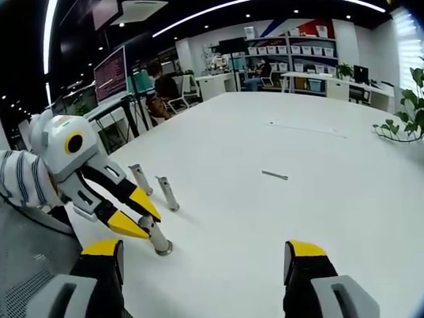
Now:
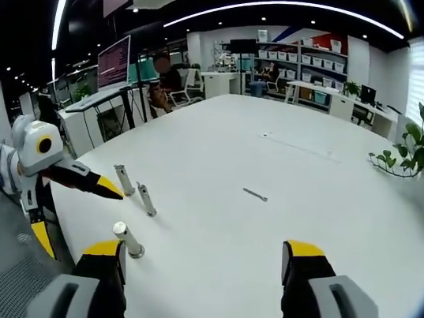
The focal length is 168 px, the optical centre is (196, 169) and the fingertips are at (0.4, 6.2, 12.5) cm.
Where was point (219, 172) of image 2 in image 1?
[234, 160]
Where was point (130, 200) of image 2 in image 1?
[150, 199]
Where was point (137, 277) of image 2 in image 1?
[167, 275]
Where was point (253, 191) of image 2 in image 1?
[272, 172]
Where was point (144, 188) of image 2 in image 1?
[165, 180]
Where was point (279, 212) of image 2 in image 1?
[298, 191]
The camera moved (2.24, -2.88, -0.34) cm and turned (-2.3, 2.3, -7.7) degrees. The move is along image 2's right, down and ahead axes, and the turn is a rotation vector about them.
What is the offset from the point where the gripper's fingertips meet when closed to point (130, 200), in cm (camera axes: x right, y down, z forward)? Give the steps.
In image 1: (150, 199)
Lens distortion: too large to triangulate
Estimated depth: about 31.2 cm
Right of the camera: about -13.0 cm
Down from the camera: about 6.2 cm
From the fingertips = (right, down, depth) - fingertips = (-13.0, 6.2, 31.2) - (0.4, 6.2, 12.5) = (-13.4, 0.0, 18.7) cm
Between the fingers? no
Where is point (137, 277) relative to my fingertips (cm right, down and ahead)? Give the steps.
In image 1: (167, 275)
Lens distortion: too large to triangulate
Estimated depth: about 18.5 cm
Right of the camera: about -8.0 cm
Down from the camera: about 14.8 cm
From the fingertips = (right, down, depth) - fingertips = (-8.0, 14.8, 18.5) - (0.4, 6.2, 12.5) = (-8.4, 8.6, 6.0) cm
Between the fingers? no
